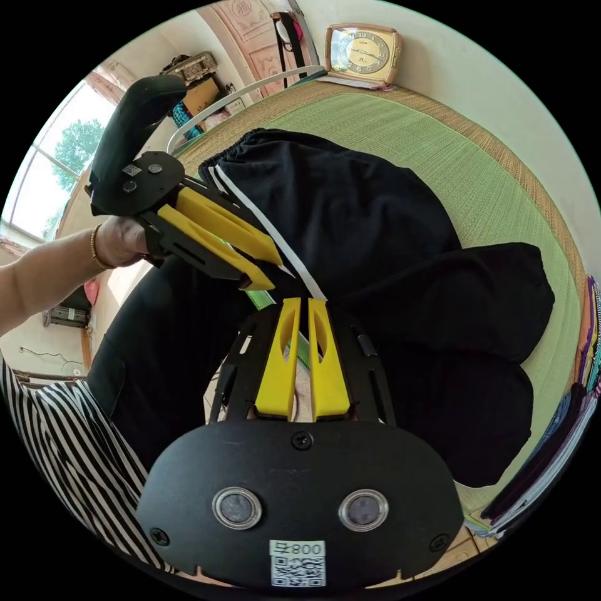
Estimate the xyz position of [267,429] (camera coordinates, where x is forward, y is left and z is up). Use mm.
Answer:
(47, 10, -39)

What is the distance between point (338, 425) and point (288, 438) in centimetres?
1.6

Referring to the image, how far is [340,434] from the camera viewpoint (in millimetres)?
46

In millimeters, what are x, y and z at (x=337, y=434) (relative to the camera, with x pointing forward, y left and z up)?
(46, -12, -40)

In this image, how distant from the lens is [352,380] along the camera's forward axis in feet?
0.225

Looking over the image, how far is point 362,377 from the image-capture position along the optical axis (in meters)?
0.070

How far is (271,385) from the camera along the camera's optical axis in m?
0.067

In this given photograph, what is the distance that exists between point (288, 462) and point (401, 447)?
37 millimetres

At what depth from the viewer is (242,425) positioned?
0.048 m

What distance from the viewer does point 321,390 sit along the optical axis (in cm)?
6.5

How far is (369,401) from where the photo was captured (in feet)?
0.198

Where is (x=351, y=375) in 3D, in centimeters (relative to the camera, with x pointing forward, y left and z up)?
(7.1, -2.3, -3.0)

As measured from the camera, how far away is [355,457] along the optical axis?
39 mm

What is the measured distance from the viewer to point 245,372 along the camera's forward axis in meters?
0.072
